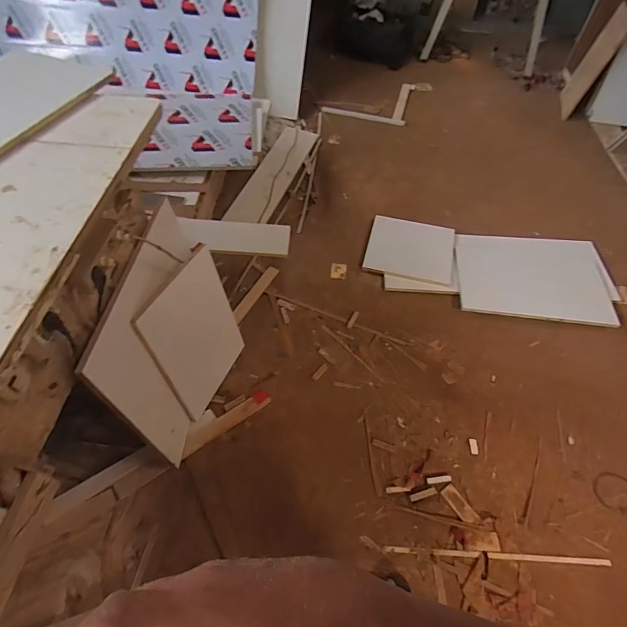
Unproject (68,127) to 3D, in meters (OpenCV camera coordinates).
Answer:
(-0.598, -0.454, 0.977)

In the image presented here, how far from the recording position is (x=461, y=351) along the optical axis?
158.3 cm

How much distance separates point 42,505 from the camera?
73.3 centimetres

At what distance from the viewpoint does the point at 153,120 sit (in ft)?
3.392

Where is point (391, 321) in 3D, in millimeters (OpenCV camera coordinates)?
(318, 33, 1625)

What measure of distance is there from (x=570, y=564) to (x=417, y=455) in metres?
0.523

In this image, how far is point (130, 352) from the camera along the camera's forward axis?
3.625 feet

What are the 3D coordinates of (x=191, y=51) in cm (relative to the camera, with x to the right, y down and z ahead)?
(-69.6, -149.6, 227.9)

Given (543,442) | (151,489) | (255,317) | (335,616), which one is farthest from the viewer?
(255,317)

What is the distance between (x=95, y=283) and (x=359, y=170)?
65.30 inches

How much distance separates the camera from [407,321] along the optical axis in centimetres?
162.0

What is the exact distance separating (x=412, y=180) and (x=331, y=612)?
217.9cm

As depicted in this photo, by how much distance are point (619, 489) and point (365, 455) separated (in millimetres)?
810

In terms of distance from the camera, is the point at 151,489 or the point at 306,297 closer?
the point at 151,489

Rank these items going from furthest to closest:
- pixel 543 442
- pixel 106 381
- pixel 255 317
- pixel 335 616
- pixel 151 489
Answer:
1. pixel 255 317
2. pixel 543 442
3. pixel 151 489
4. pixel 106 381
5. pixel 335 616

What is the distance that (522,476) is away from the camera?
1317 mm

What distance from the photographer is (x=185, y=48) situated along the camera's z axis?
89.82 inches

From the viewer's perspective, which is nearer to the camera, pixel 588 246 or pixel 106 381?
pixel 106 381

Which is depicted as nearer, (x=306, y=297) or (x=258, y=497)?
(x=258, y=497)

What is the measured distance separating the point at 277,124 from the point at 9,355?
216.2 cm

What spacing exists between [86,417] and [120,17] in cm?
221.2

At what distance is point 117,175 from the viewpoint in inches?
35.47

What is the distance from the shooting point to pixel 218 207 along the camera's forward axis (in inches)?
78.19
